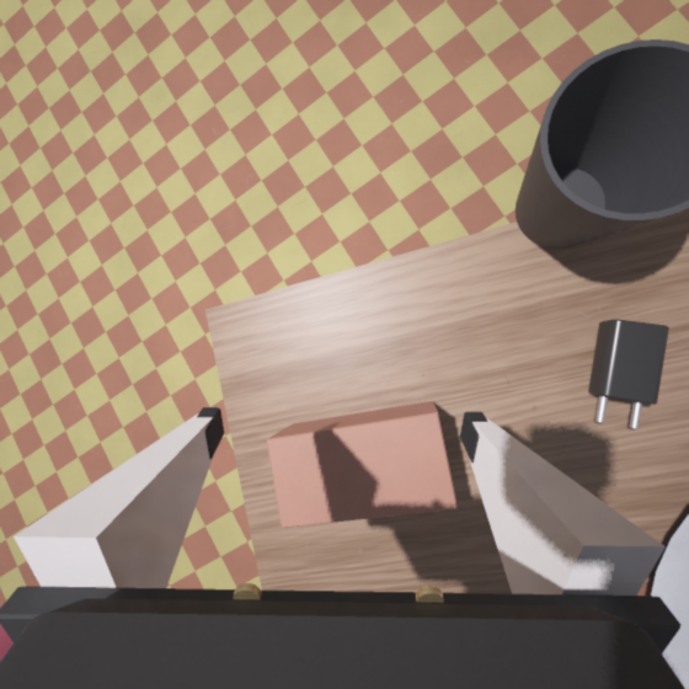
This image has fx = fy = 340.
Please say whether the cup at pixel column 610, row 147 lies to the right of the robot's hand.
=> yes
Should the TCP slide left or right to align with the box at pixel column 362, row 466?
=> right
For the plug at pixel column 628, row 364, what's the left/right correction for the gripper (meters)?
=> right: 0.169 m
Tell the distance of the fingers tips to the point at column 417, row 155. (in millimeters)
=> 214 mm
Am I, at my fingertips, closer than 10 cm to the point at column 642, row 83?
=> no
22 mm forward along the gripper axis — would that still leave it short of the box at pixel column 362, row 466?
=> yes
